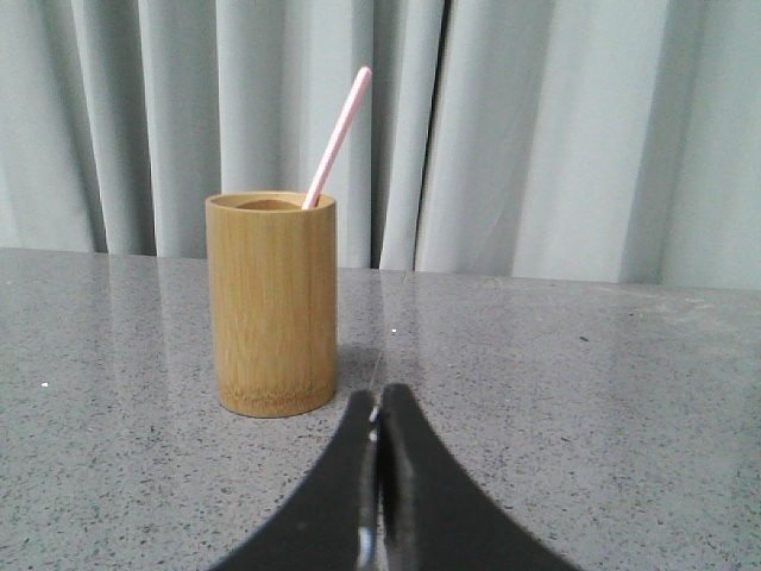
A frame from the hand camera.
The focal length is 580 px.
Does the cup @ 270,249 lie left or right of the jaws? Left
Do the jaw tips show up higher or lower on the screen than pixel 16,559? Higher
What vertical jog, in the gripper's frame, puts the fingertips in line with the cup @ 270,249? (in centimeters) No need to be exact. Down 3 centimeters
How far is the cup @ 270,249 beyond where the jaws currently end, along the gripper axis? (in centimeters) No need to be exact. 21 centimeters
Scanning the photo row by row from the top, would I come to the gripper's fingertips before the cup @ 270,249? No
